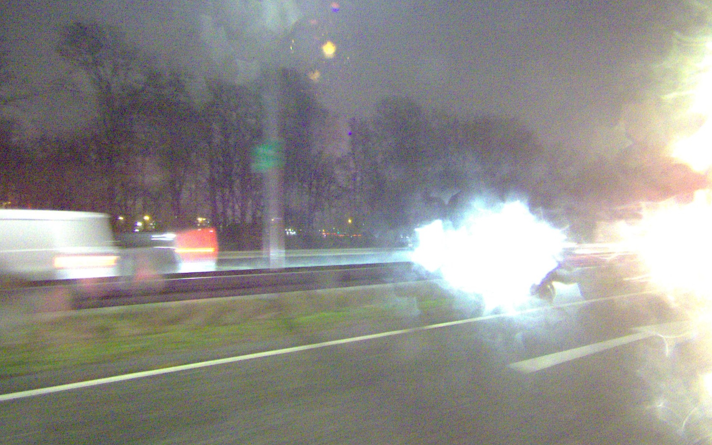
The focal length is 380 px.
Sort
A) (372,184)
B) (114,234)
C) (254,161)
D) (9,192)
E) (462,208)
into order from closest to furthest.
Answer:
(254,161) < (114,234) < (9,192) < (462,208) < (372,184)

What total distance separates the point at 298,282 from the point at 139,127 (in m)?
13.4

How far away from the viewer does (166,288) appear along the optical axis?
17.3ft

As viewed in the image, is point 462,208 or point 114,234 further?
point 462,208

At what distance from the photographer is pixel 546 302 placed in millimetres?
7233

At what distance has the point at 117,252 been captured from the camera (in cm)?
745

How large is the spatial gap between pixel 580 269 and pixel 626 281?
1.30 metres

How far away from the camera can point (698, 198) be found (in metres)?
61.9

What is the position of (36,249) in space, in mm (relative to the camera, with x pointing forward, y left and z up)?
(6836, 5740, -470)

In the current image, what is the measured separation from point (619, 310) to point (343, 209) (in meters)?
17.8

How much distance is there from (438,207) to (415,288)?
20.2m

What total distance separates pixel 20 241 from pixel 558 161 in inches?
1304

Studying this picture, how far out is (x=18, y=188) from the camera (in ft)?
56.2

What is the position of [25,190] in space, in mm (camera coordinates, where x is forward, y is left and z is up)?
(17302, 15005, 1402)

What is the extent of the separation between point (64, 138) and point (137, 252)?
29969 millimetres

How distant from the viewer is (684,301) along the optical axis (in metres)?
7.47

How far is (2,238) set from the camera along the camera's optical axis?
261 inches

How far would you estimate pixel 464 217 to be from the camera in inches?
1308

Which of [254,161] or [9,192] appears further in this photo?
[9,192]

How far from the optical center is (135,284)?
5.03 m

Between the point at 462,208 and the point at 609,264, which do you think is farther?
the point at 462,208

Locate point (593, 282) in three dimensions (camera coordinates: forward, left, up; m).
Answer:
(9.23, -5.85, -1.42)

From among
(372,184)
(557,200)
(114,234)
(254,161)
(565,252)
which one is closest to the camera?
(254,161)
